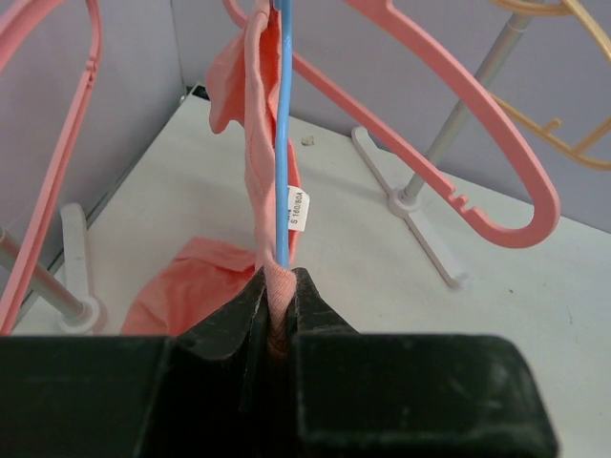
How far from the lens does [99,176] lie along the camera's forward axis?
2.099 ft

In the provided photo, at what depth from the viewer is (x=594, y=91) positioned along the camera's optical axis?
22.07 inches

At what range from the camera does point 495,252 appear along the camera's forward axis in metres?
0.697

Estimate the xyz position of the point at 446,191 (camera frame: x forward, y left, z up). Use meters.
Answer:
(0.337, -0.133, 0.037)

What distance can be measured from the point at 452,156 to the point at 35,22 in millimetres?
698

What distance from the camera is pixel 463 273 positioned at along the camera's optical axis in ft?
2.082

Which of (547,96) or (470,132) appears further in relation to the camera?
(470,132)

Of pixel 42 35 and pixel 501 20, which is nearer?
pixel 42 35

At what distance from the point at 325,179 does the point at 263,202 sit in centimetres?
59.5

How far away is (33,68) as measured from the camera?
0.441m

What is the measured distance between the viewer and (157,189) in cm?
65.5

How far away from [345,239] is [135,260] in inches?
13.70

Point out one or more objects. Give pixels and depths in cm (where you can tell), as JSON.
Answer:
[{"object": "collar cloth", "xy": [256, 143], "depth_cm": 14.0}, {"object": "blue hanger wire", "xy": [281, 143]}]

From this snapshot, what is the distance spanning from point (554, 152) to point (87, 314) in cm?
80.4

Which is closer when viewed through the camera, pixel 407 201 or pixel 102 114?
pixel 102 114

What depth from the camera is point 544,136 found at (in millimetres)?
370

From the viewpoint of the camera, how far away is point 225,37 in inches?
27.04

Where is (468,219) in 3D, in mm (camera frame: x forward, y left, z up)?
(333, -152, 11)
